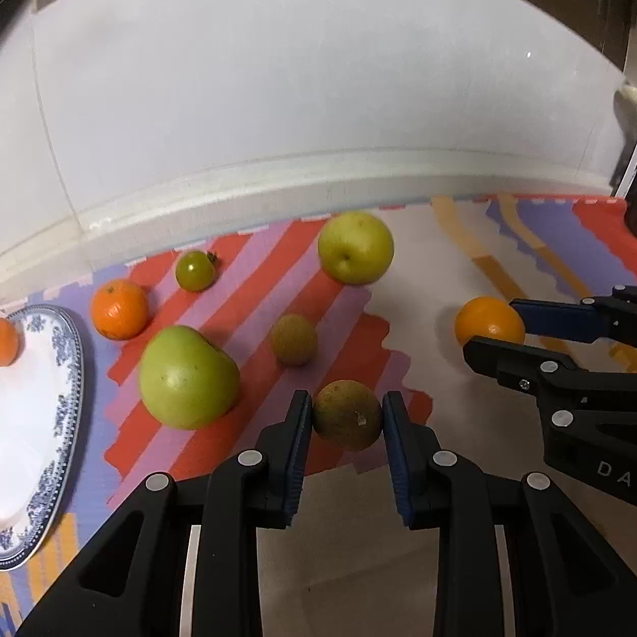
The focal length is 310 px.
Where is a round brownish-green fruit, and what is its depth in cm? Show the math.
Position in the image: (346, 407)
Endpoints: (347, 380), (347, 450)
Size in the image = 450 - 380 = 70 px
Physical size ≈ 2.7 cm
Distance from the camera = focal length · physical size / size in the image = 310 · 2.7 / 70 = 12.0 cm
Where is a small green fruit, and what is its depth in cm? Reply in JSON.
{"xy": [196, 272], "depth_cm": 19.1}
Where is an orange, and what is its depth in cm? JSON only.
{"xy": [484, 315], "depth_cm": 14.3}
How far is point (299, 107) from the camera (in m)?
0.190
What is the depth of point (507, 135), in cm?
25.8
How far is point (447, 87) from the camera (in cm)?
20.4
